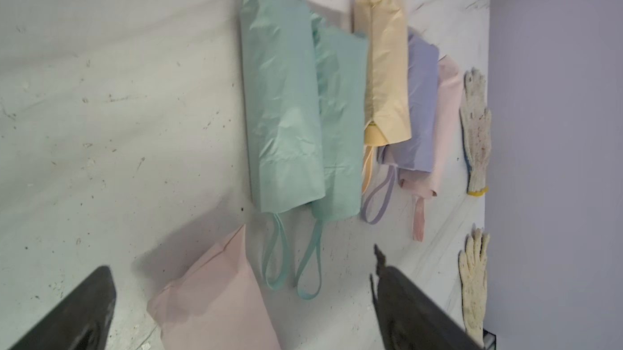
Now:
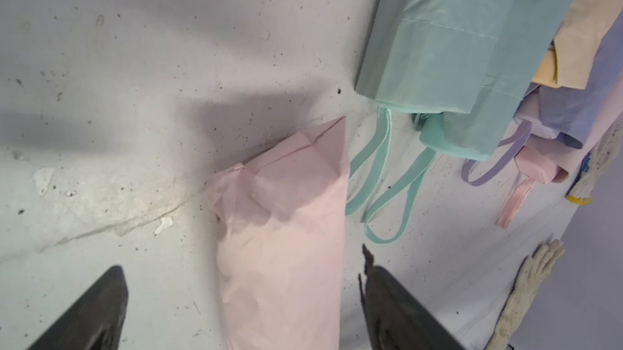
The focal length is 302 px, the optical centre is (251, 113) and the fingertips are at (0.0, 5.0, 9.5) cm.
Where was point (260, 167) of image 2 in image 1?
[182, 282]
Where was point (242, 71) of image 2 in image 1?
[171, 227]
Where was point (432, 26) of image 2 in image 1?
[277, 162]
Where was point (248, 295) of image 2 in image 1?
out of view
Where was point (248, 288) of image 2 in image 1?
out of view
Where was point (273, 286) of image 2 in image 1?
out of view
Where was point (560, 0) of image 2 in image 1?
[354, 111]
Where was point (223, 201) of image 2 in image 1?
[158, 315]
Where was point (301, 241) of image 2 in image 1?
[219, 324]
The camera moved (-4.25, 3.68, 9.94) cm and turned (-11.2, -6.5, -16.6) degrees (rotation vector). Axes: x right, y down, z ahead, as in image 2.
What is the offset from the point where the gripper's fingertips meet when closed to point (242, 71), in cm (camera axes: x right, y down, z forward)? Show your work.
In image 1: (171, 227)
Lens distortion: small, but non-square pixels can throw off triangulation
Estimated depth ~ 14.0 cm
Right of the camera = (x - centre x) * depth / focal length = (242 - 251) * 14.0 / 302 = -0.4 cm
Down from the camera = (y - centre y) * depth / focal length = (71 - 113) * 14.0 / 302 = -1.9 cm
Offset = (right, down, depth) - fingertips = (-0.4, -1.9, 14.0) - (0.0, 5.0, 9.5) = (-0.4, -6.9, 4.5) cm
Is that point where the fingertips would close? no
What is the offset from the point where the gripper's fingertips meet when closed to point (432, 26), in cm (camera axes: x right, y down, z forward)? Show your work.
In image 1: (277, 162)
Lens distortion: small
Without the rotation = (277, 162) rotated by (11.2, 6.5, 16.6) degrees = (304, 114)
Shift in x = 304 - 432 = -128 px
Pixels from centre = 304 - 251 = 53 px
Depth = (focal length * move right - pixels from centre * move ahead) / shift = (302 * (-4.25) - 53 * 9.94) / (-128) = (-1283.5 - 526.82) / (-128) = -1810.32 / (-128) = 14.1 cm
Right of the camera ~ 8.5 cm
Down from the camera ~ -3.8 cm
Offset = (right, down, depth) - fingertips = (8.5, -3.8, 14.1) - (0.0, 5.0, 9.5) = (8.5, -8.8, 4.6) cm
Is that point where the fingertips would close? no
